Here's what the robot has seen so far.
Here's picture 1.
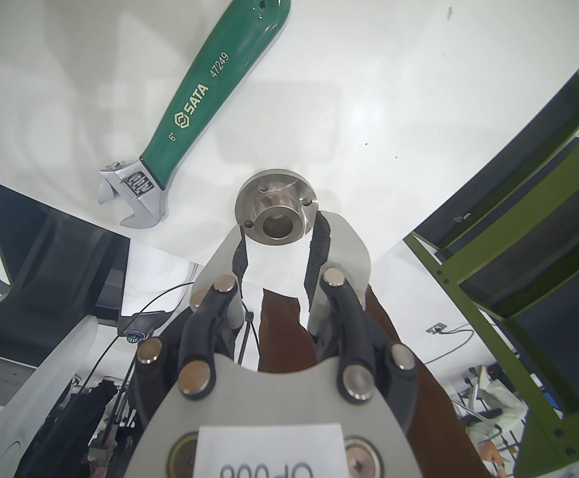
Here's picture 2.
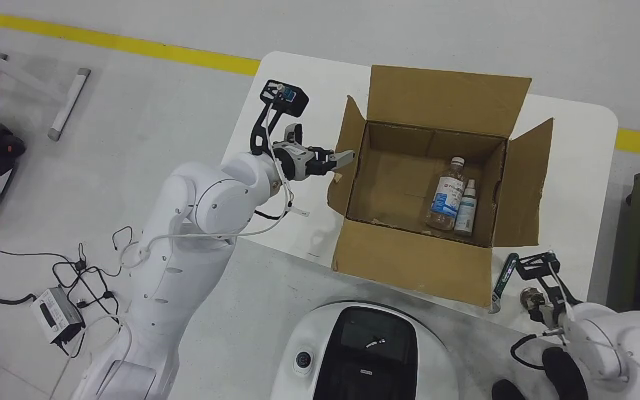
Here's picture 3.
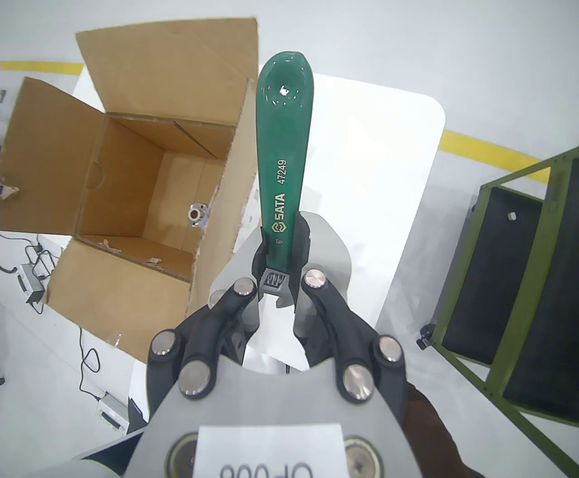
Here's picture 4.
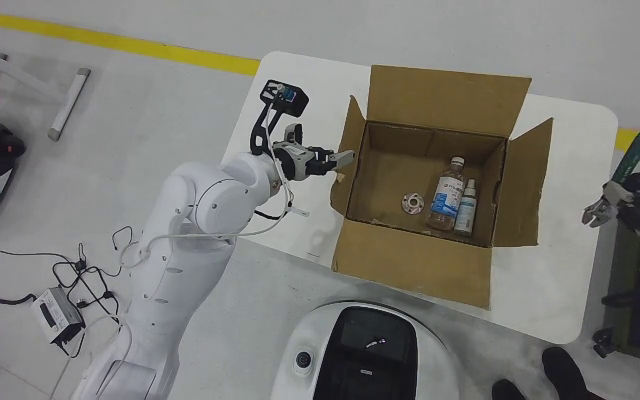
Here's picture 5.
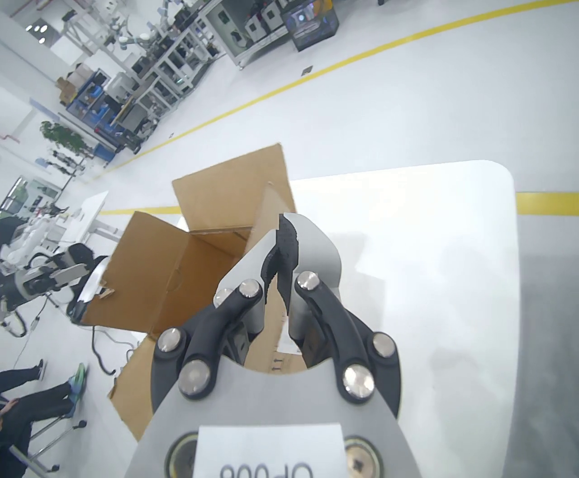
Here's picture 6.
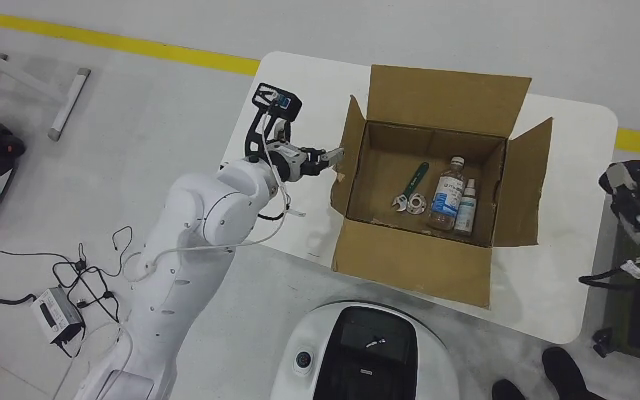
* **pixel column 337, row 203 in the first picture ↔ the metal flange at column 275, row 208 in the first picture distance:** 48 millimetres.
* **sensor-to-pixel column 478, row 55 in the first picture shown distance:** 99 millimetres.
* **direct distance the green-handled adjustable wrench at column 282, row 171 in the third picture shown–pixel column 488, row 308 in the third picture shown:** 1085 millimetres.
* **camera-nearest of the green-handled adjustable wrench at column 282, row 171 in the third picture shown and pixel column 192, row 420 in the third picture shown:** Pixel column 192, row 420 in the third picture shown.
